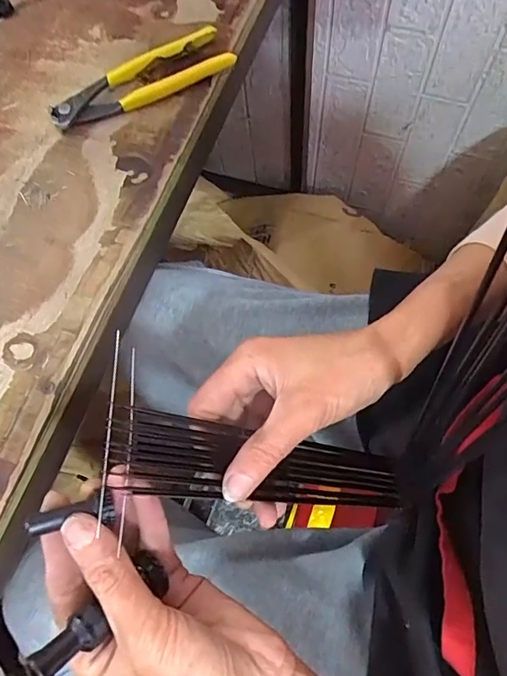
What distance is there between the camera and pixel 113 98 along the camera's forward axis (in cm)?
42.6

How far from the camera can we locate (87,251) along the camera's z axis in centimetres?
37.4

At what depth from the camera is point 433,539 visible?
1.127 ft

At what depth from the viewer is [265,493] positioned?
0.277 m

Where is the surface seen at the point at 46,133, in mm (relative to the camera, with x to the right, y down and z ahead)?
(-177, -175, 416)

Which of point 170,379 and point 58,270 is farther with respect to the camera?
point 170,379

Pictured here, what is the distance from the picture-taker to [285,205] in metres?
0.962

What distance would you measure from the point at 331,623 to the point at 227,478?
0.172m

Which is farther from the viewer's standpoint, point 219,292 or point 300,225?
point 300,225

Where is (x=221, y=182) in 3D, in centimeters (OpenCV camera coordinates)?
(-6.8, -33.2, 104.1)

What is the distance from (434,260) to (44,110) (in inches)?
33.55

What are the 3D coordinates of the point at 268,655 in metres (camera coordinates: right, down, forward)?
(0.007, 0.146, 0.223)

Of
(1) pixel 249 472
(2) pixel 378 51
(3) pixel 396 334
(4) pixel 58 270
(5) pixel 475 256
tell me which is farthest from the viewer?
(2) pixel 378 51

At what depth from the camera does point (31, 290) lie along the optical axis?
365mm

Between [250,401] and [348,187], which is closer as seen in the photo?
[250,401]

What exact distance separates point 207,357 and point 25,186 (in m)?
0.207

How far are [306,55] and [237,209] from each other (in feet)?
1.027

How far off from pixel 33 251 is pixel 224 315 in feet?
0.517

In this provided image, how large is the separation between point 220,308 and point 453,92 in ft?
1.847

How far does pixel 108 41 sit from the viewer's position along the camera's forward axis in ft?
1.484

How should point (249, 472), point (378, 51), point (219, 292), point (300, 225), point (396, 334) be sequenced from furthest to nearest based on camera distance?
1. point (300, 225)
2. point (378, 51)
3. point (219, 292)
4. point (396, 334)
5. point (249, 472)

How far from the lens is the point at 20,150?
41.1 centimetres

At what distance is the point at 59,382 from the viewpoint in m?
0.338
